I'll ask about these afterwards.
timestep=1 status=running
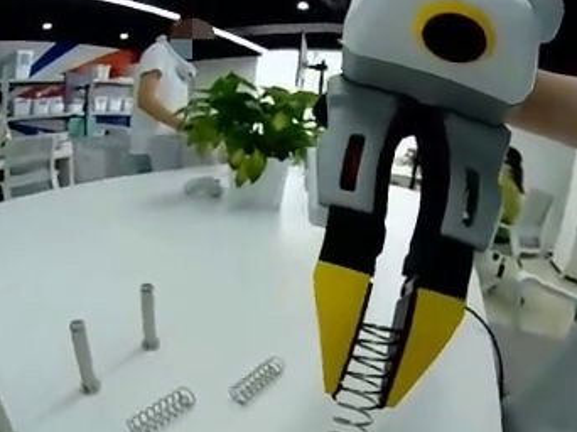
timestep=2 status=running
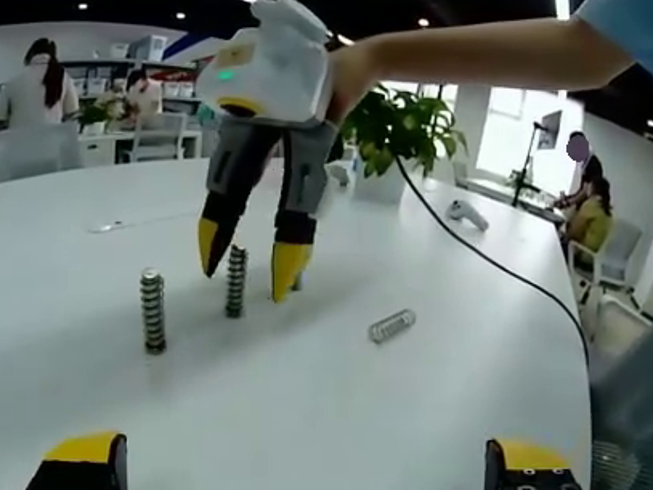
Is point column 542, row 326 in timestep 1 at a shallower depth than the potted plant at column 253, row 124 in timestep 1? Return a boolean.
False
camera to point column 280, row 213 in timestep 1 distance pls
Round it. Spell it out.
Eighty-six centimetres
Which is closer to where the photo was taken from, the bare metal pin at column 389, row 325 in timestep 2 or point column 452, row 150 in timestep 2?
The bare metal pin at column 389, row 325 in timestep 2
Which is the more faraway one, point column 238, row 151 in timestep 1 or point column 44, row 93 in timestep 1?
Point column 44, row 93 in timestep 1
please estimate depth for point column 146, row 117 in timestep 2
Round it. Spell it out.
Two hundred fifty-one centimetres
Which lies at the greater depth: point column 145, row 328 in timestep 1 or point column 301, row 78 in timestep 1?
Point column 301, row 78 in timestep 1
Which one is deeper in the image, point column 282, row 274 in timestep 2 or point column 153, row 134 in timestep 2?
Point column 153, row 134 in timestep 2
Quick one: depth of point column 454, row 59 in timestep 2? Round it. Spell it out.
Twenty-four centimetres
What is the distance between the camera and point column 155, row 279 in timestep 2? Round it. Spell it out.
Nineteen centimetres
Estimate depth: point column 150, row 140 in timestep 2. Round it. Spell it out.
Two hundred sixty-five centimetres
